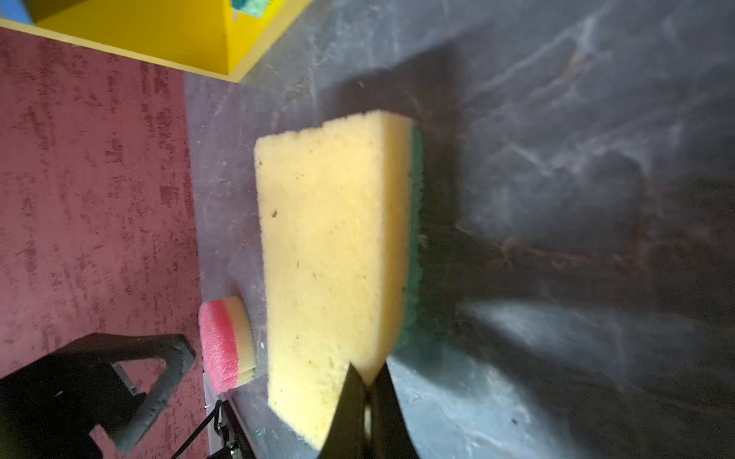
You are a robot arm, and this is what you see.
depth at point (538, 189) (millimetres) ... 79
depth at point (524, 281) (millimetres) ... 84
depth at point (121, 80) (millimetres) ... 478
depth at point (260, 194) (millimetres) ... 112
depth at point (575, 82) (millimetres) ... 70
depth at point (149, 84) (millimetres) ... 505
